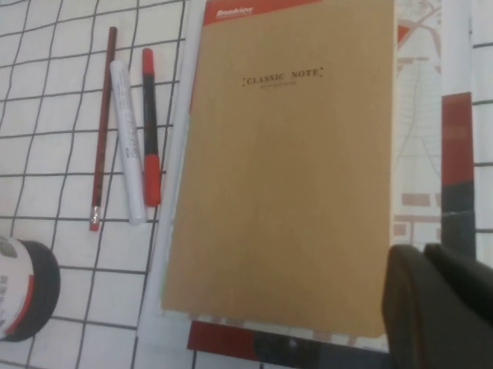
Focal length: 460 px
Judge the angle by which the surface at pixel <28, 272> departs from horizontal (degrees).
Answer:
88 deg
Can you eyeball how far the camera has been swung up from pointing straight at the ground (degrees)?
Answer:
29 deg
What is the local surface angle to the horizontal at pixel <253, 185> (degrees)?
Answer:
1 deg
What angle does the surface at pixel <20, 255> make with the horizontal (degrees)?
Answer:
90 deg
